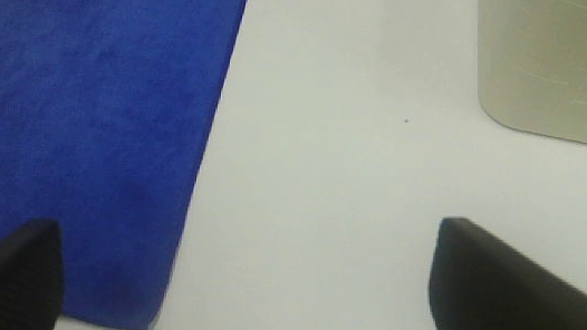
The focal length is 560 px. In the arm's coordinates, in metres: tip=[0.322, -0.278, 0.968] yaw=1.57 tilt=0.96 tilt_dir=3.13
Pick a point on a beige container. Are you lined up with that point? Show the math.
Beige container: at (541, 10)
Spot straight below the gripper: below the image
Offset right in the image ≈ 0.201 m
Offset up in the image ≈ 0.220 m
Image right, in the arm's axes = (cos(yaw), sin(yaw)) = (cos(1.57), sin(1.57)) = (0.001, 1.000)
Image up, in the arm's axes = (-sin(yaw), cos(yaw)) = (-1.000, 0.001)
Move = offset right · image right + offset up · image up = 0.201 · (0.001, 1.000) + 0.220 · (-1.000, 0.001) = (-0.220, 0.201) m
Target = tip + move = (0.322, -0.278) + (-0.220, 0.201) = (0.102, -0.077) m
Distance to move = √((-0.220)² + 0.201²) = 0.298 m
Lined up (within 0.02 m)? 0.298 ≥ 0.02, so no
